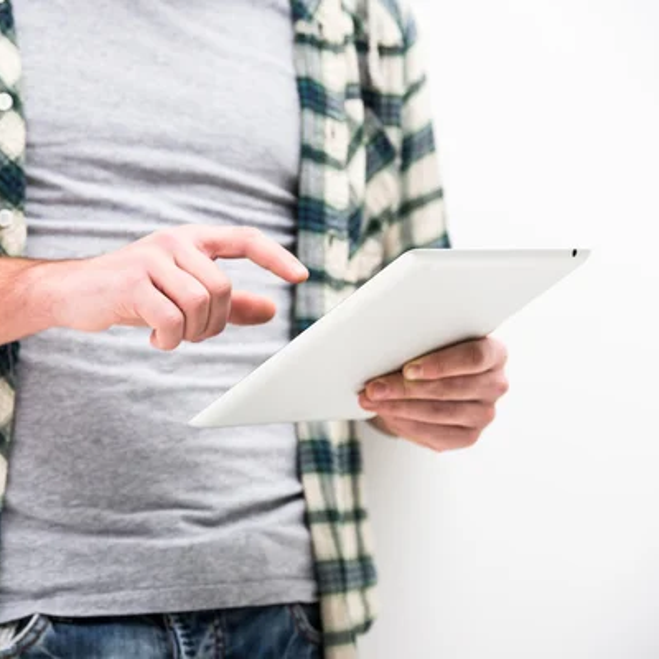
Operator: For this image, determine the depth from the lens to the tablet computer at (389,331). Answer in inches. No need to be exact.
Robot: ~33 in.
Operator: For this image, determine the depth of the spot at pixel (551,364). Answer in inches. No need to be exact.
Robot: ~53 in.
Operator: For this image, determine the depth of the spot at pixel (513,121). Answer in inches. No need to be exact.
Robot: ~53 in.
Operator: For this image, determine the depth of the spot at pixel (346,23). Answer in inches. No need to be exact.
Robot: ~49 in.
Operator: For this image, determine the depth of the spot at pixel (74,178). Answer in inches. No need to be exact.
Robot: ~42 in.
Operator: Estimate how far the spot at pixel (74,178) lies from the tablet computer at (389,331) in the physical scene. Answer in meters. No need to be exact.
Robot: ~0.34 m.
